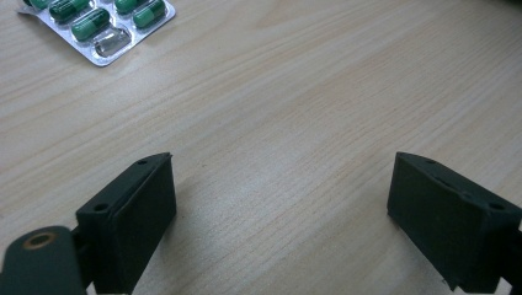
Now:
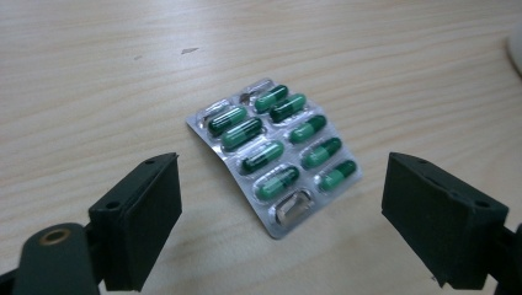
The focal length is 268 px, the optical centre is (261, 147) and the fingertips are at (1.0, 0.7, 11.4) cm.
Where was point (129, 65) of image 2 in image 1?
out of view
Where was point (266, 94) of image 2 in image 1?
out of view
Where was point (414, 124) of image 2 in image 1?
out of view
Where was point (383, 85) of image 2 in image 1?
out of view
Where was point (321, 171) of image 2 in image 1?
[133, 11]
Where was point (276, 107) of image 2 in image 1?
out of view
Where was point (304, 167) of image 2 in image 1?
[116, 11]
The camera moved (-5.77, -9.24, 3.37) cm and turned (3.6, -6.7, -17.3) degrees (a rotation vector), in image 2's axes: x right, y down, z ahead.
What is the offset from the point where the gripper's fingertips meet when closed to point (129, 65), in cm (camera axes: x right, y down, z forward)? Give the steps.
Same point in image 1: out of view, so can't triangulate
Depth ≈ 16.4 cm
Right of the camera = (x - centre x) × depth / focal length = (129 - 261) × 16.4 / 268 = -8.1 cm
Down from the camera = (y - centre y) × depth / focal length = (65 - 147) × 16.4 / 268 = -5.0 cm
From the fingertips = (right, down, depth) - fingertips = (-8.1, -5.0, 16.4) - (1.0, 0.7, 11.4) = (-9.1, -5.7, 5.0) cm
Between the fingers? no
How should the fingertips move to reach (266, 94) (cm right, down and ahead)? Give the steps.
Same point in image 1: out of view, so can't triangulate
Depth ≈ 14.1 cm
Right of the camera = (x - centre x) × depth / focal length = (266 - 261) × 14.1 / 268 = 0.3 cm
Down from the camera = (y - centre y) × depth / focal length = (94 - 147) × 14.1 / 268 = -2.8 cm
From the fingertips = (right, down, depth) - fingertips = (0.3, -2.8, 14.1) - (1.0, 0.7, 11.4) = (-0.7, -3.5, 2.7) cm
Between the fingers? no
